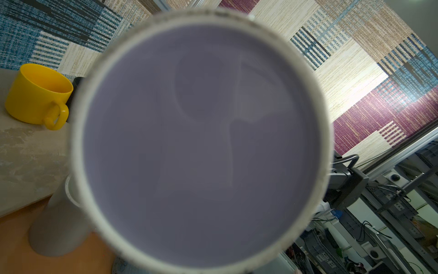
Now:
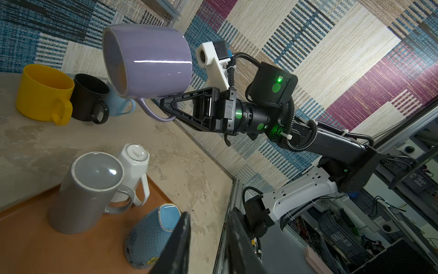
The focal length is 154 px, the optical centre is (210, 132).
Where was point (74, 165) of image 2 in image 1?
[69, 179]
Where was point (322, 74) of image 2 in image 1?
hidden
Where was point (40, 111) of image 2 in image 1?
[32, 113]
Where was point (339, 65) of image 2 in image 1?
[333, 92]
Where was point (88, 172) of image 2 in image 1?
hidden
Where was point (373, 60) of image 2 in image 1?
[363, 91]
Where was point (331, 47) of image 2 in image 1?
[327, 75]
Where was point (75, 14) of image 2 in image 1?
[81, 17]
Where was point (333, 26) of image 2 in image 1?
[329, 56]
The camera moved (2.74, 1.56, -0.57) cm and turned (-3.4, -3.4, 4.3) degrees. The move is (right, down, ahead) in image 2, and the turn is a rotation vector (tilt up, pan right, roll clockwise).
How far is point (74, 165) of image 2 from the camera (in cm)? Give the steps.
Same point in image 1: (69, 179)
Lens distortion: small
Corrected for the turn = (69, 179) rotated by (3.4, 3.4, -4.3) degrees = (90, 177)
Shift in x = 90 - 74 = 16 px
Pixels from centre = 90 - 210 = -120 px
Depth = (focal length · move right - pixels from centre · move ahead) / shift = (154 · 2.74 - (-120) · (-0.57)) / 16 = (421.96 - 68.4) / 16 = 353.56 / 16 = 22.1 cm
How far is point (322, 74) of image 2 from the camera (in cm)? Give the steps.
Same point in image 1: hidden, so can't triangulate
Estimated depth ≈ 60.9 cm
